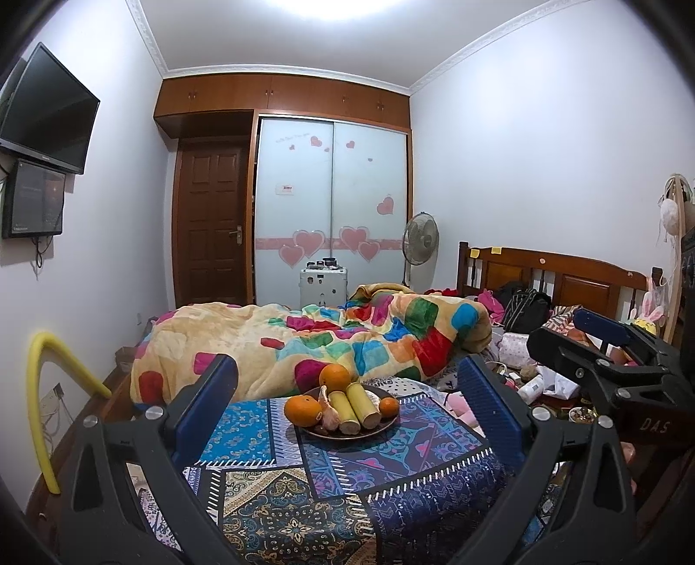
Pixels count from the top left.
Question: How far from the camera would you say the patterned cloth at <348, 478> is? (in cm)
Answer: 29.5 cm

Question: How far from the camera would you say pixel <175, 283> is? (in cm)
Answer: 249.1 cm

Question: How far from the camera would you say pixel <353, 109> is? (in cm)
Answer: 219.1 cm

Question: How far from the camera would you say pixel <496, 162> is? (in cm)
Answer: 146.4 cm

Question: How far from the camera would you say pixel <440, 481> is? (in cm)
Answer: 27.2 cm

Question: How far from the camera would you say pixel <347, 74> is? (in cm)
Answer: 206.7 cm

